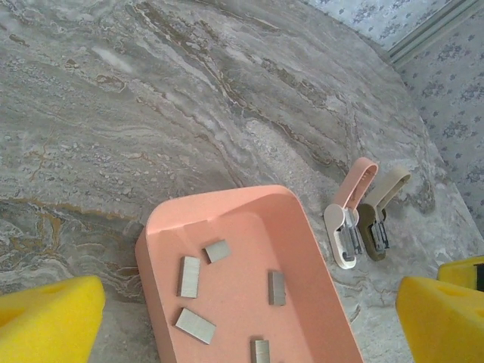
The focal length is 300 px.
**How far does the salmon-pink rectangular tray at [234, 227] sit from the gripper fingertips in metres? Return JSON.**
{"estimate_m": 0.154}

